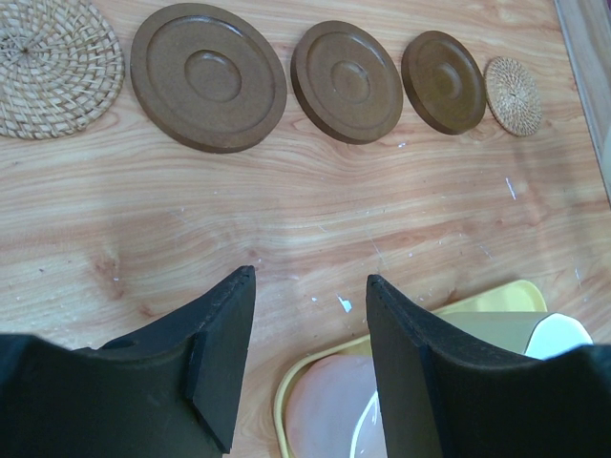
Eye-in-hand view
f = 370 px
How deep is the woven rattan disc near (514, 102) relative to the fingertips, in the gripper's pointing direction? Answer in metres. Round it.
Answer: About 0.32 metres, forward only.
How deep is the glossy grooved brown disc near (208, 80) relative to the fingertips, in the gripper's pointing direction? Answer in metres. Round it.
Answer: About 0.17 metres, forward only.
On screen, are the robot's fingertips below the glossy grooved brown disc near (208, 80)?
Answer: Yes.
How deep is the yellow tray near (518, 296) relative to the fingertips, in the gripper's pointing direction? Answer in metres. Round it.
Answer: About 0.12 metres, forward only.
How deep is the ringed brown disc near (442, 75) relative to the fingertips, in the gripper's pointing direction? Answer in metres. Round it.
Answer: About 0.29 metres, forward only.
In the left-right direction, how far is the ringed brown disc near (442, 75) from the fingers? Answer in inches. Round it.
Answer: For the ringed brown disc near (442, 75): 5 inches right.
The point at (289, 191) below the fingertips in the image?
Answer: No.
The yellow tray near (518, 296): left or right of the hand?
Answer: Confirmed: right.
